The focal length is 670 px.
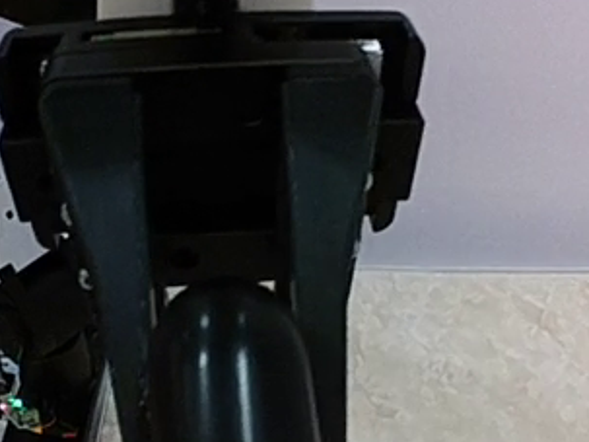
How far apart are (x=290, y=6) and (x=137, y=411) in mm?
104

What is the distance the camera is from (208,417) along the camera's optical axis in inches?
3.57

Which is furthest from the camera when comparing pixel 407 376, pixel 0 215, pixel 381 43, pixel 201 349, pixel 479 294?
pixel 479 294

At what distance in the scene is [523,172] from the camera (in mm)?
676

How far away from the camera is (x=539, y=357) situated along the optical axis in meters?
0.596

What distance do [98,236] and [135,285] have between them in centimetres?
1.1

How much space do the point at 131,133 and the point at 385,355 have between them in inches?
20.02

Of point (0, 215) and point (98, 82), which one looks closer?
point (98, 82)

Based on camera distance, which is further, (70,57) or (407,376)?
(407,376)

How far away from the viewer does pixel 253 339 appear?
0.098 meters

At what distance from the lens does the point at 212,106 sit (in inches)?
5.37

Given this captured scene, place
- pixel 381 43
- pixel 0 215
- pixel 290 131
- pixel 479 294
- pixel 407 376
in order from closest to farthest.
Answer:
pixel 290 131, pixel 381 43, pixel 0 215, pixel 407 376, pixel 479 294

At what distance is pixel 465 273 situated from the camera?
68.5cm

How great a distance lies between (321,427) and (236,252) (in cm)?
6.8

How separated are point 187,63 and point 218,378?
0.218ft

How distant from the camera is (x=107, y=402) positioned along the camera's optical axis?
0.539 meters

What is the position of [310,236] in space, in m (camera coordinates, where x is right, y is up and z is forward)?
(0.003, -0.003, 0.114)

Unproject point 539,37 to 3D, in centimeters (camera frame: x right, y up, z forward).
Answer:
(23.2, 17.2, 58.3)

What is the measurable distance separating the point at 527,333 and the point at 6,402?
0.476m

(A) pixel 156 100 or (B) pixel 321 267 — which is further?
(A) pixel 156 100

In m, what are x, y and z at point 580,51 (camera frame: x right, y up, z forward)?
(0.278, 0.164, 0.592)

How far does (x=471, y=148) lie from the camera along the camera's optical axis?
2.160 ft

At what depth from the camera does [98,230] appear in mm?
112
